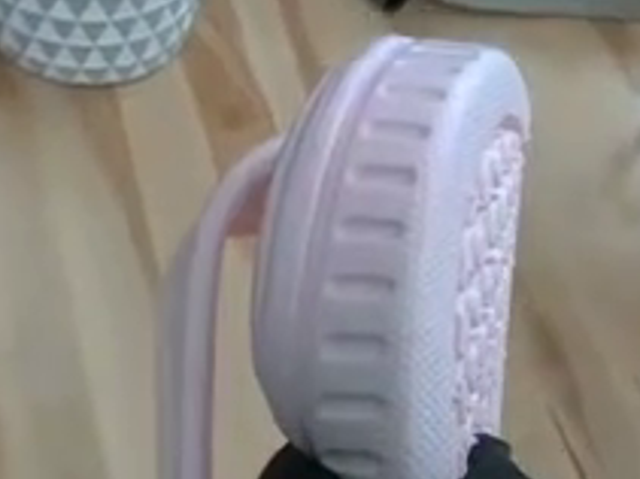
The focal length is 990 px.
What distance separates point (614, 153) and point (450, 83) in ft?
1.788

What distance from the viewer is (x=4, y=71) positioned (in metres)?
0.585

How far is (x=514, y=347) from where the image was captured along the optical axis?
1.712 feet

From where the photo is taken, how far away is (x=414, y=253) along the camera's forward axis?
3.68 inches

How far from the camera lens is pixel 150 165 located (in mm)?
560

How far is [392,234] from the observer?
0.094 metres

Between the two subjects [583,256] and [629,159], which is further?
[629,159]

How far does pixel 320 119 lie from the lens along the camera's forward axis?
0.103 meters

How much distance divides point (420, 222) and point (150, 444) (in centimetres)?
38.9

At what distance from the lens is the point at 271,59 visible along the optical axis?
0.624 m

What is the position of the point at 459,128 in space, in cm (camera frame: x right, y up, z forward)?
(1.4, 1.1, 10.0)

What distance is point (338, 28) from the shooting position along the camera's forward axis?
2.132ft

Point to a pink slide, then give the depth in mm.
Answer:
(398, 344), 92 mm

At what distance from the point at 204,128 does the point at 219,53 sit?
6.5cm

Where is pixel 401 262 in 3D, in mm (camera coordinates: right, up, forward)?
(8, -2, 93)

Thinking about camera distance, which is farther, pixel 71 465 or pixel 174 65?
pixel 174 65

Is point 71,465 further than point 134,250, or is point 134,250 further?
point 134,250

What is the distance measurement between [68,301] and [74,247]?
0.112 ft
